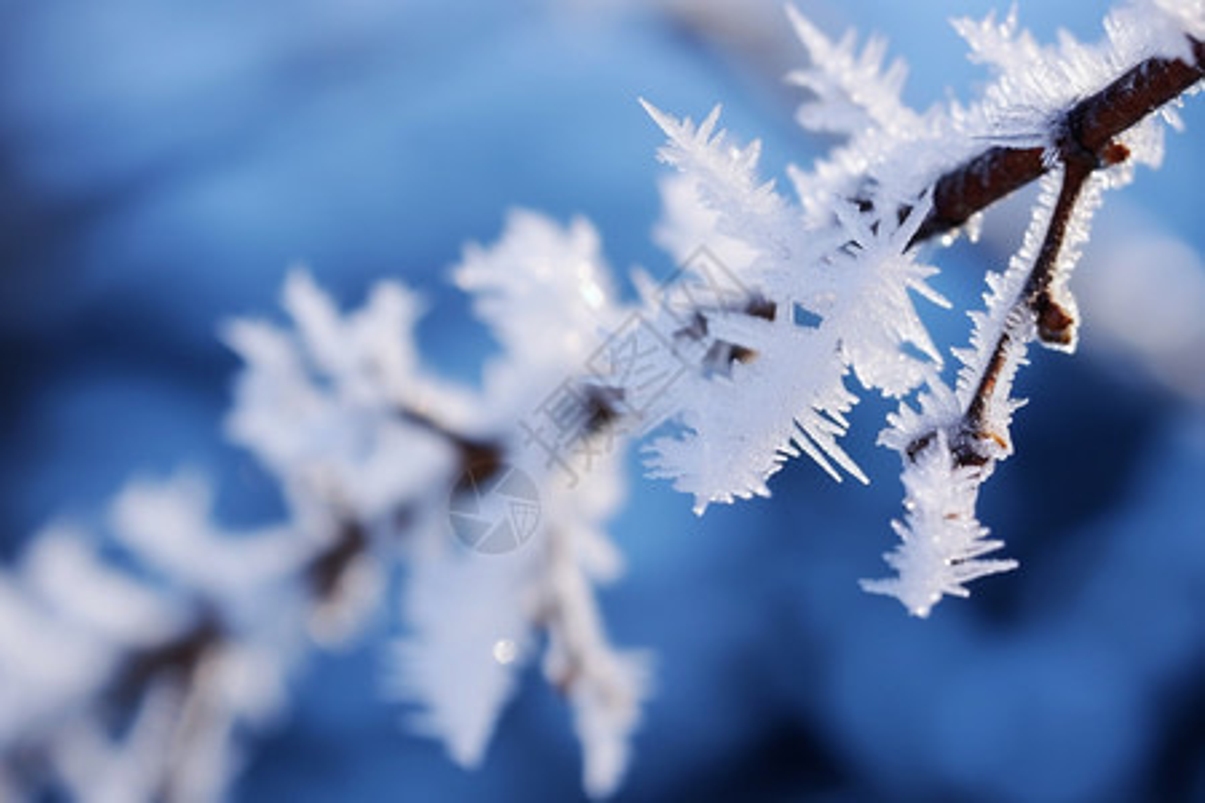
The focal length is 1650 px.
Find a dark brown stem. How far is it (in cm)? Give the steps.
Position in the image: (1032, 301)
Endpoints: (968, 464), (1088, 148)
Size in the image = sqrt((1088 - 968)^2 + (464 - 148)^2) = 338 px
True size: about 2.8 cm
Depth = focal length * true size / size in the image = 1650 * 2.8 / 338 = 13.7 cm
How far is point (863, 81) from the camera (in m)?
0.160
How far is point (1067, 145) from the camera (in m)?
0.133
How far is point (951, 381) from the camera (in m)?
0.140
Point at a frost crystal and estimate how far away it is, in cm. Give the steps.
Position in the image: (938, 533)
Endpoints: (927, 614), (943, 434)
Size in the image = sqrt((943 - 927)^2 + (614 - 434)^2) = 181 px
True size: about 1.5 cm
Depth = focal length * true size / size in the image = 1650 * 1.5 / 181 = 13.7 cm
